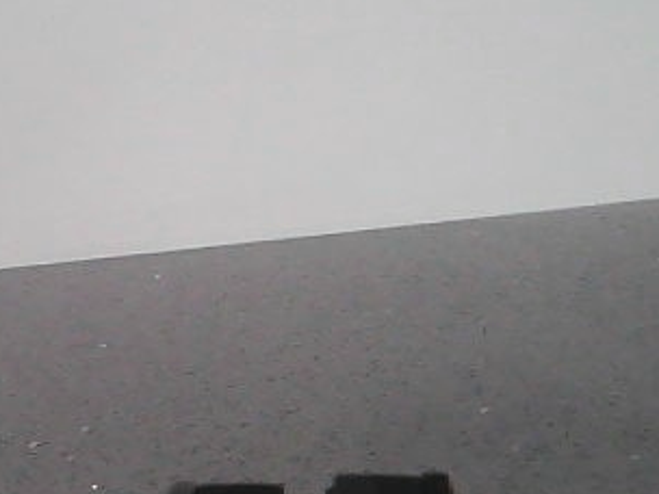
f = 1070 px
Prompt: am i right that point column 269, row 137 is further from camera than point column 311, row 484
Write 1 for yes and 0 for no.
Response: 1

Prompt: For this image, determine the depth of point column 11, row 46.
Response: Somewhere near 66.4 centimeters.

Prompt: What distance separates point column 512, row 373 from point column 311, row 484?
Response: Estimated: 12.1 centimeters.

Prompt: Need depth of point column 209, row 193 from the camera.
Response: Looks like 69.6 centimeters.

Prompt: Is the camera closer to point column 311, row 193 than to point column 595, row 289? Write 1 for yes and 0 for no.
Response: 0

